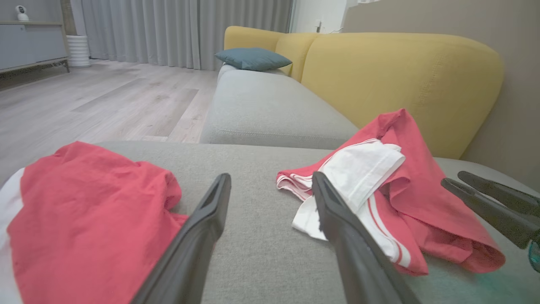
nearer item, the spot at <114, 285> vs the spot at <313, 279>:
spot at <114, 285>
the spot at <149, 239> depth (from camera) (m):
0.179
3D distance between the spot at <149, 239> and the spot at <413, 105> (m):
0.724
